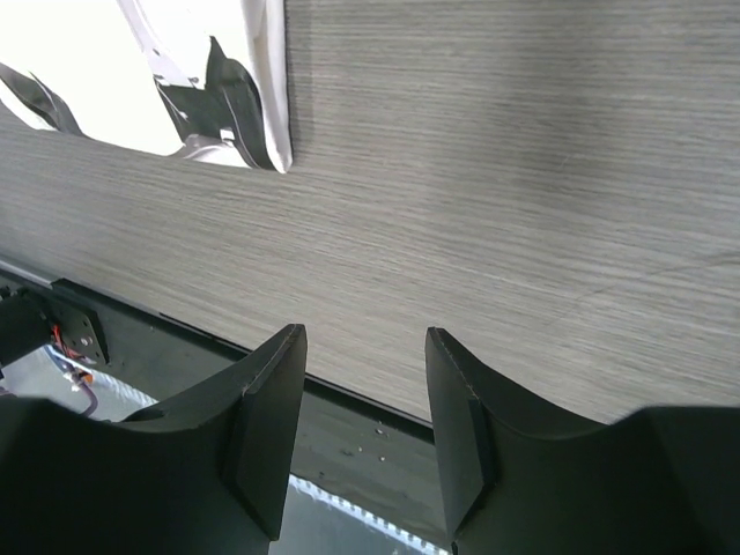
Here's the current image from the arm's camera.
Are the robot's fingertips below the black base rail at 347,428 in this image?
no
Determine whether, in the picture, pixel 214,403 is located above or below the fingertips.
below
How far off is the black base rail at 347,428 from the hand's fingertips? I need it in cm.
20.7
